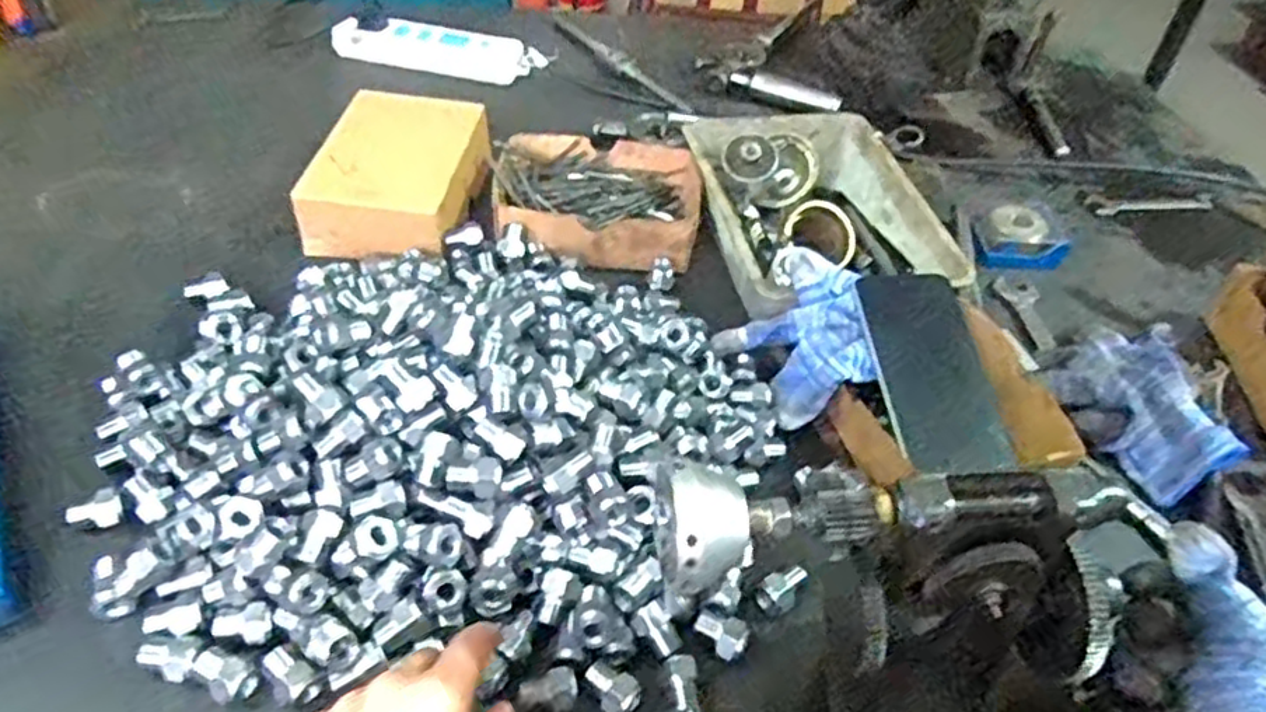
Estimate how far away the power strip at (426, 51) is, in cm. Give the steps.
Endpoints: (330, 30), (543, 67)
Physical size ~ 23.7 cm
Size in the image = sqrt((543 - 330)**2 + (67 - 30)**2) = 216 px
Focal length ~ 870 px
Depth = focal length * physical size / size in the image = 870 * 23.7 / 216 = 95.5 cm
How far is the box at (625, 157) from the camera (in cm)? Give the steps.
Endpoints: (491, 192), (701, 213)
Physical size ~ 18.1 cm
Size in the image = sqrt((701 - 491)**2 + (213 - 192)**2) = 211 px
Depth = focal length * physical size / size in the image = 870 * 18.1 / 211 = 74.6 cm
